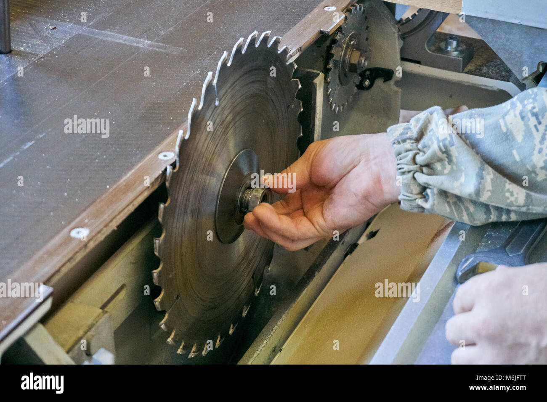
Prompt: What's the z-distance of point (469, 12) from the camera? No need to be exact.
Response: 913 mm.

Prompt: does the circular saw blade located at (200, 180) exceed 1400 mm in distance from the camera
Response: Nope.

Prompt: What's the spatial distance between the saw blade center hub located at (238, 195) and the circular saw blade located at (200, 180)? No need to be exact.
Response: 87 mm.

Prompt: Is the distance from the camera to point (26, 19) smaller than the distance from the camera to point (157, 125)?
Response: Nope.

Prompt: How far from the elastic cuff located at (408, 167) is point (127, 158)? No need to be exact.
Response: 247 mm.

Prompt: Give me the depth of the elastic cuff located at (408, 167). No need to be exact.
Response: 795 mm.

Prompt: Let me know the depth of the saw blade center hub located at (238, 195). No need to be exact.
Response: 857 mm.

